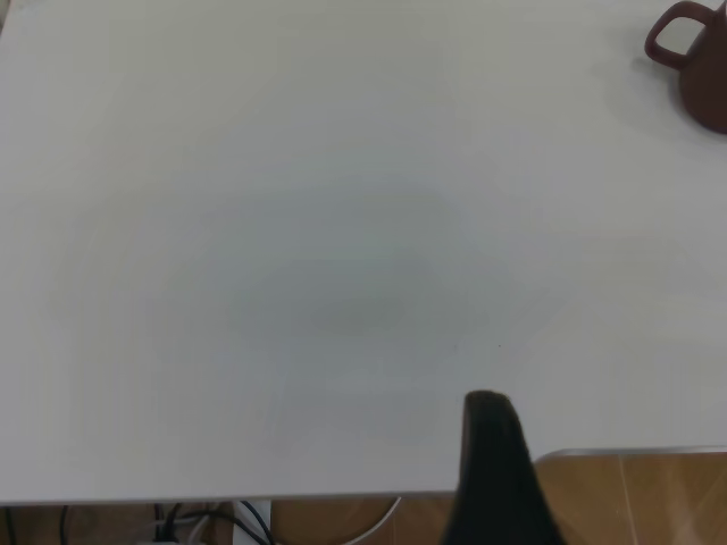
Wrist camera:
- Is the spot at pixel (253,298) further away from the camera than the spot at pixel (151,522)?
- No
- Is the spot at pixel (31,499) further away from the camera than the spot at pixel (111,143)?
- No
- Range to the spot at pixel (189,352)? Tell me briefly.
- Looks like 0.492 m.
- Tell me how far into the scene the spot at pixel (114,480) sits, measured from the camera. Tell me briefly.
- Somewhere near 0.455 m.
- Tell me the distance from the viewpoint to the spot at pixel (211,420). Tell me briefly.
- It's about 0.471 m away.
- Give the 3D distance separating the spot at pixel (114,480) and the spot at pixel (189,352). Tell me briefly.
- It's about 0.095 m.
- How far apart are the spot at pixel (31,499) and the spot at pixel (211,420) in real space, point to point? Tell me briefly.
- roughly 0.121 m
